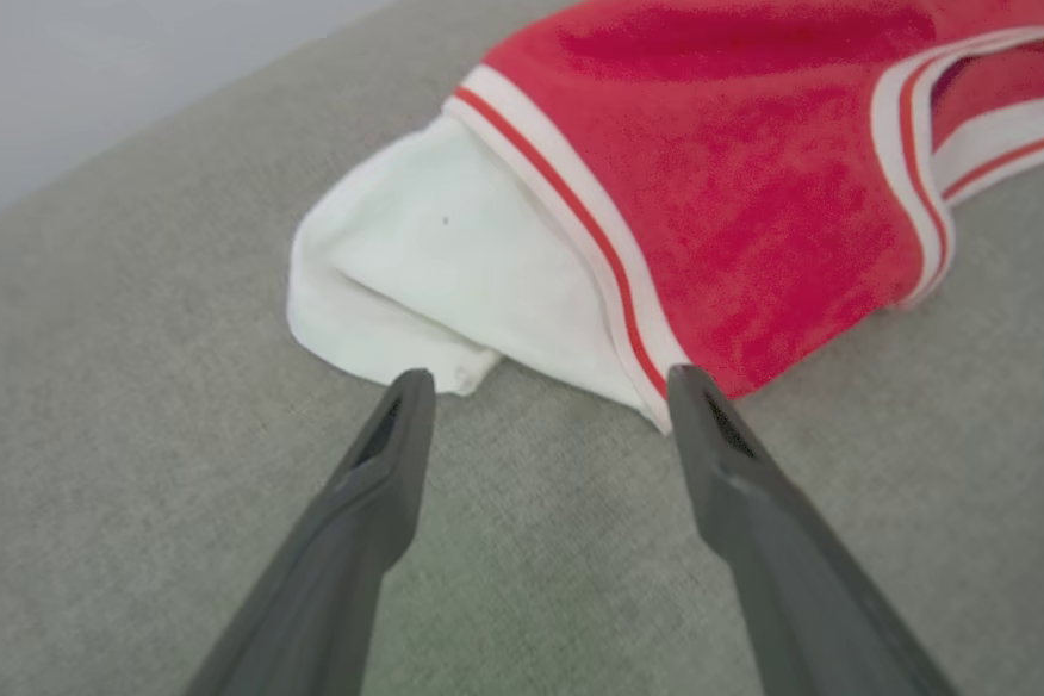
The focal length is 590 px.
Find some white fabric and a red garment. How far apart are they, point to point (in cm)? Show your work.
White fabric: at (441, 283), depth ~ 17.3 cm
Red garment: at (875, 42), depth ~ 19.2 cm
Gap across the image ~ 16.1 cm
Depth gap = 19.2 - 17.3 = 1.9 cm
Distance = sqrt(gap across the image**2 + depth gap**2) = sqrt(16.1**2 + 1.9**2) = 16.2 cm
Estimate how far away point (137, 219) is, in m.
0.249
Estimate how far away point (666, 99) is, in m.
0.174
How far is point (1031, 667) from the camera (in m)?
0.137
